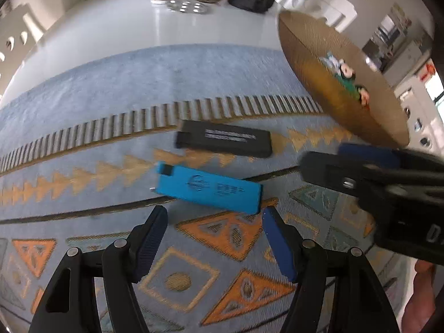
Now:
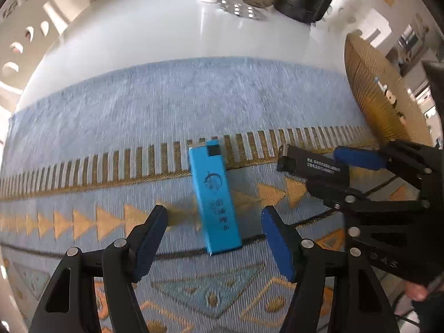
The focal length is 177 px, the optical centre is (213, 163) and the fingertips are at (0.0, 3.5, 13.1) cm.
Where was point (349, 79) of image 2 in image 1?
[285, 54]
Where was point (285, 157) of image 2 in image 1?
[182, 131]
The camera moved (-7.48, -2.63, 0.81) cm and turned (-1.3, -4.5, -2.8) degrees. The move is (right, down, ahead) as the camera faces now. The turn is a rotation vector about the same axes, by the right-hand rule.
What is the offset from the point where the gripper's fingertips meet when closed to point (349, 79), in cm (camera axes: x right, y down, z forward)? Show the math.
In image 1: (285, 54)
Lens distortion: too large to triangulate
Depth ≈ 16.5 cm
Right of the camera ≈ 18.4 cm
Down from the camera ≈ -11.3 cm
Offset = (right, down, depth) - fingertips = (18.4, -11.3, 16.5) - (0.0, 3.5, 13.1) = (18.4, -14.8, 3.4) cm
Between the fingers? no
